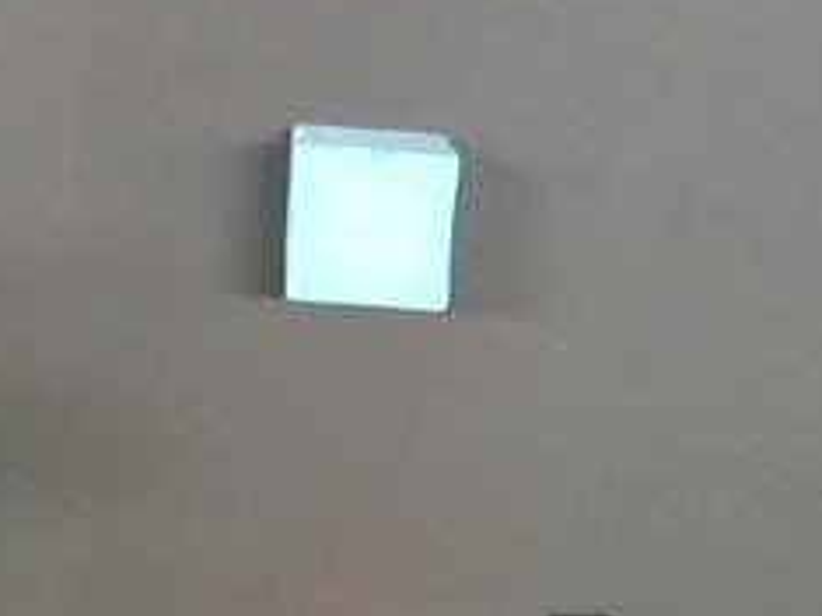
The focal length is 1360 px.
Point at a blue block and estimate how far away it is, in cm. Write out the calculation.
Pixel: (369, 190)
Endpoints: (365, 307), (376, 132)
Apparent span = sqrt((376 - 365)**2 + (307 - 132)**2) = 175 px
Physical span ~ 6.5 cm
Depth = focal length * physical span / apparent span = 1360 * 6.5 / 175 = 50.5 cm
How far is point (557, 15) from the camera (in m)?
0.542
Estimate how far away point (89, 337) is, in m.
0.578
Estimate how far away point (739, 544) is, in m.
0.577
